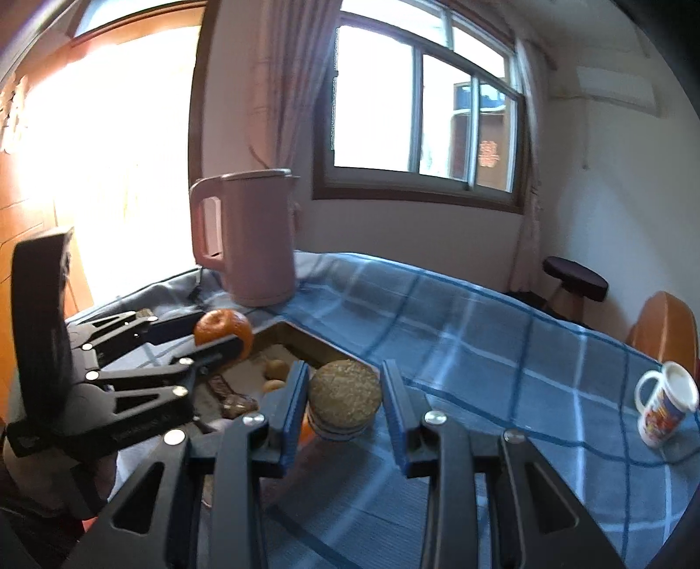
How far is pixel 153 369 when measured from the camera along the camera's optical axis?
11.9 centimetres

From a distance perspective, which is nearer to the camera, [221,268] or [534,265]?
[221,268]

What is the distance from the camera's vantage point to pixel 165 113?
0.746 metres

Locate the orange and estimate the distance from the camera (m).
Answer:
(221,331), 0.178 m

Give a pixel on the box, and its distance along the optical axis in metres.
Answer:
(306, 342), 0.316 metres

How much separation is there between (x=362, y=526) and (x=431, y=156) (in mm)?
1748

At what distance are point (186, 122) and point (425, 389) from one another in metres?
1.253

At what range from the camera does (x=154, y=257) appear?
1039 millimetres

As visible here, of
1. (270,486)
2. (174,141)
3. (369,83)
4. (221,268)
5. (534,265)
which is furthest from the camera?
(534,265)

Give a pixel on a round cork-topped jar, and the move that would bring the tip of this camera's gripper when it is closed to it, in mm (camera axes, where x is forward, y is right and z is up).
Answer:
[344, 401], offset (-20, 0, -7)

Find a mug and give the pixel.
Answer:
(665, 405)

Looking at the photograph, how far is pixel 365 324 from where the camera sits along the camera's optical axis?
0.409 meters

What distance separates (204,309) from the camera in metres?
0.427

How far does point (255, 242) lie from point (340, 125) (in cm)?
104.8

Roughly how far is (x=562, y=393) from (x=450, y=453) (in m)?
0.348

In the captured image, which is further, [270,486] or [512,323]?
[512,323]

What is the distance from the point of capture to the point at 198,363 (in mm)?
143

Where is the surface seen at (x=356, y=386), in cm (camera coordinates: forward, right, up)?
(11.4, 0.6, -3.8)

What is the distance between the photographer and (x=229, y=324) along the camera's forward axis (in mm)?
182

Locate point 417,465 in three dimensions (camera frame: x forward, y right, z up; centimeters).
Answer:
(6.4, 2.2, -4.8)

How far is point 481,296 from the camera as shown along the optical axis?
0.392 meters
